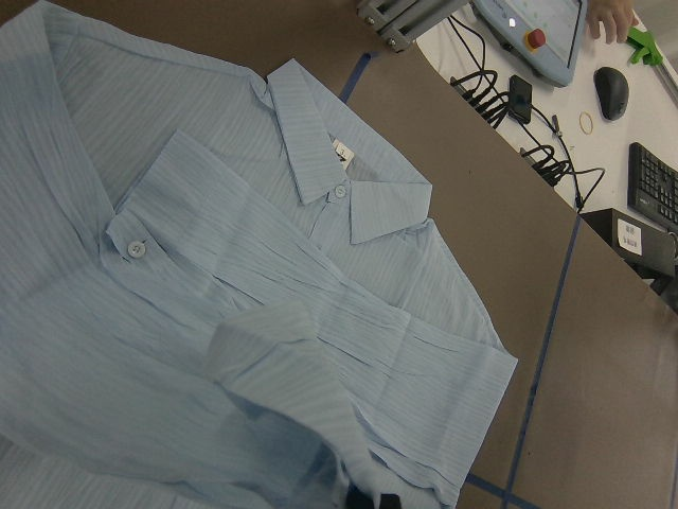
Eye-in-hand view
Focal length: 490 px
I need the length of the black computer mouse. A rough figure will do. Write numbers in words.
One hundred three millimetres
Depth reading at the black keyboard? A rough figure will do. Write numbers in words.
One thousand forty-three millimetres
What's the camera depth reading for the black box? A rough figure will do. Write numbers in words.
Nine hundred four millimetres
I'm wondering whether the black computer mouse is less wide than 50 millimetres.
No
